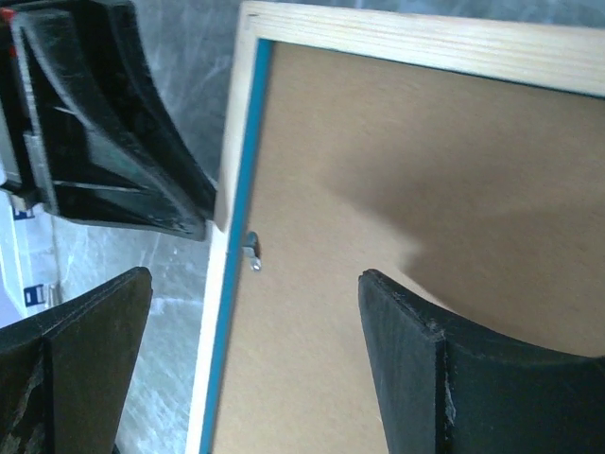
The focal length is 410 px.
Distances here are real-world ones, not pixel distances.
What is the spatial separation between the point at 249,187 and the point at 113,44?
0.095m

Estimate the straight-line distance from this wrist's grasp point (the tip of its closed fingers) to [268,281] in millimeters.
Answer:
72

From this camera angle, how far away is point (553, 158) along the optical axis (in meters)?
0.127

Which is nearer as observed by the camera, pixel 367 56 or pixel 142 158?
pixel 367 56

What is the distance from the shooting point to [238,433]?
0.873ft

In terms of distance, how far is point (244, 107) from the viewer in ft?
0.648

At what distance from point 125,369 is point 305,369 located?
0.364 ft

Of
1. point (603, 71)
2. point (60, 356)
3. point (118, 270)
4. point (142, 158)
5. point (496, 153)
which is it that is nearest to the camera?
point (60, 356)

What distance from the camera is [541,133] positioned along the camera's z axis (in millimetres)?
129

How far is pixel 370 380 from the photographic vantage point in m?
0.184

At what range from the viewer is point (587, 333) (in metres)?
0.129

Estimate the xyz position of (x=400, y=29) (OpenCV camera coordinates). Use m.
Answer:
(0.033, -0.067, 0.142)

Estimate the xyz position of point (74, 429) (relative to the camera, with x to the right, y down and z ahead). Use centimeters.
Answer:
(-5.1, 4.6, 8.8)

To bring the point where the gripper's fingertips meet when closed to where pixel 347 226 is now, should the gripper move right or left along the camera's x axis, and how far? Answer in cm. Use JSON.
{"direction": "right", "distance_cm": 3.7}

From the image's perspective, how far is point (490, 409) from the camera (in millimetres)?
64

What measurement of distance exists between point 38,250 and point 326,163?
483 millimetres

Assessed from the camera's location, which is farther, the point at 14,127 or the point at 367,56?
the point at 14,127

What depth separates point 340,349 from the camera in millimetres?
193

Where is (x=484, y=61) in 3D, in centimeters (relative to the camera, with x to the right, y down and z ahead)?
(5.4, -5.0, 12.6)

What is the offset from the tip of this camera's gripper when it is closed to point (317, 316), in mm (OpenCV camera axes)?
(24, 25, 52)

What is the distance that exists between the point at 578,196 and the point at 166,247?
262mm

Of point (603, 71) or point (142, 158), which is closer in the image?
point (603, 71)

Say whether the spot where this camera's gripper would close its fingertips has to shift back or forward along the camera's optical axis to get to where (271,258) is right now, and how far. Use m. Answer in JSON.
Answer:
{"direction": "forward", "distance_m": 0.067}

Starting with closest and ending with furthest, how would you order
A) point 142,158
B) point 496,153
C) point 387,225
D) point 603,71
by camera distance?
point 603,71
point 496,153
point 387,225
point 142,158

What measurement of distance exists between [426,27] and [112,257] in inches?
13.88

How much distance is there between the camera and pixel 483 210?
0.144 metres

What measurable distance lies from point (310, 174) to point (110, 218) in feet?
0.370
